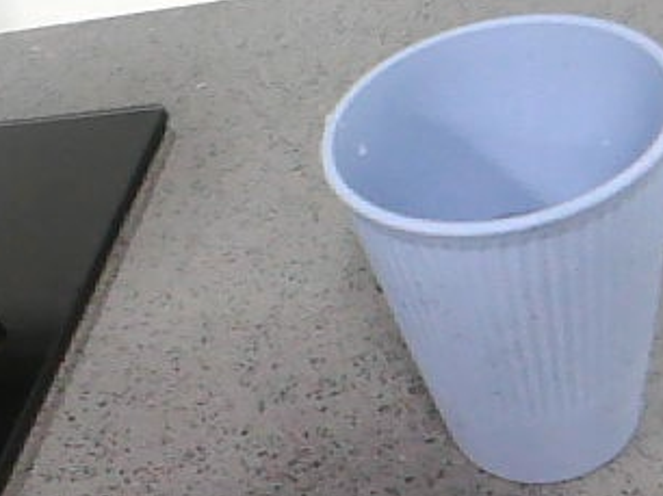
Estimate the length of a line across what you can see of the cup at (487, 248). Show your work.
Physical size ~ 12.0 cm
Opposite edges: (461, 452), (518, 16)
Size in pixels = sqrt((518 - 461)**2 + (452 - 16)**2) = 440 px
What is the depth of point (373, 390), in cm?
34.7
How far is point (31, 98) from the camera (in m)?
0.55
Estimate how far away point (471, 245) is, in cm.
22.1
